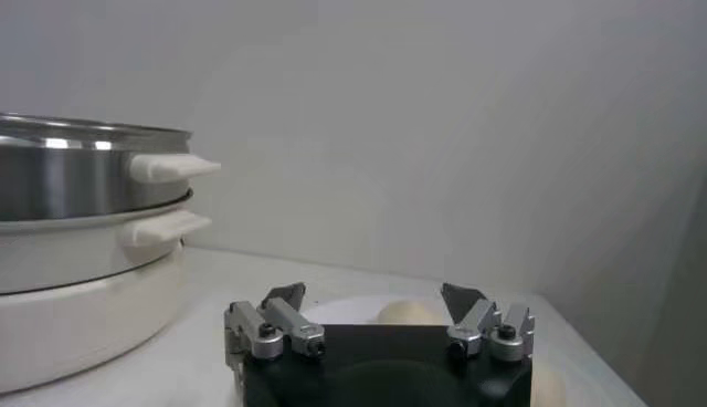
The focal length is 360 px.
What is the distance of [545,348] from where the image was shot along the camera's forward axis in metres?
0.449

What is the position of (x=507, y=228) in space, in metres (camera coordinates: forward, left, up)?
(0.612, -0.254, -0.039)

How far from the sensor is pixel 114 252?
12.43 inches

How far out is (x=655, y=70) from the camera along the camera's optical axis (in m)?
0.539

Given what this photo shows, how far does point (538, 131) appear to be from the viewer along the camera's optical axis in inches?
22.67

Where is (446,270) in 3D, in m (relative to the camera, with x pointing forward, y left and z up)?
(0.639, -0.158, -0.115)

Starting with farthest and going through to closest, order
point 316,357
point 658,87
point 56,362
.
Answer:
point 658,87 > point 56,362 > point 316,357

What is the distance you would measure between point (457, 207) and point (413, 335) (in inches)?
18.91

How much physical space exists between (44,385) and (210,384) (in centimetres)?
13.8

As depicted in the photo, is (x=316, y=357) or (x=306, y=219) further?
(x=306, y=219)

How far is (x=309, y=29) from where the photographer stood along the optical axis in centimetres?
60.9

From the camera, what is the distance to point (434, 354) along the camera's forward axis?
147mm

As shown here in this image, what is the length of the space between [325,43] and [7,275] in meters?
0.515

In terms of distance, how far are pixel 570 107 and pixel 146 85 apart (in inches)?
28.65

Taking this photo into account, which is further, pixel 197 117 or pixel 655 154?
pixel 197 117

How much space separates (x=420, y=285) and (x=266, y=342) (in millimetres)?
501

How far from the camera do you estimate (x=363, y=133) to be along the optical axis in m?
0.616

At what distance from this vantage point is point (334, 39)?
606 mm

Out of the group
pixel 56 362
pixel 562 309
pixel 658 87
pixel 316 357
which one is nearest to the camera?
pixel 316 357

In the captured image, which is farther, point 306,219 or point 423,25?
point 306,219

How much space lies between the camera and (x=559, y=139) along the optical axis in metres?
0.574

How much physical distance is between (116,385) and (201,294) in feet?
0.607

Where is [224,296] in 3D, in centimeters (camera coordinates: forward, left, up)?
(51.0, 18.8, -13.0)
